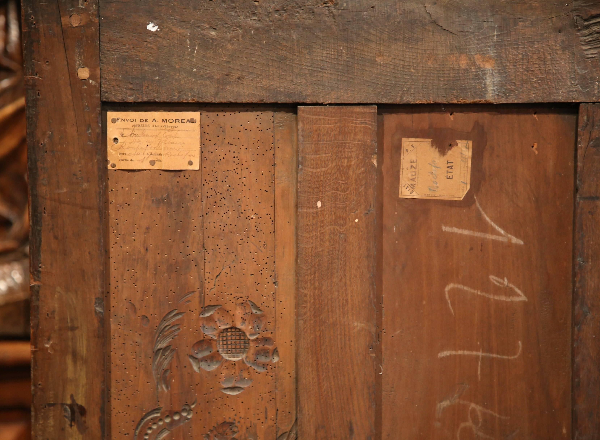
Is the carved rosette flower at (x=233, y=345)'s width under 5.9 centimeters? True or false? False.
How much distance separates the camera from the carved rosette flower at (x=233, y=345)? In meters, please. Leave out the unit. 0.487
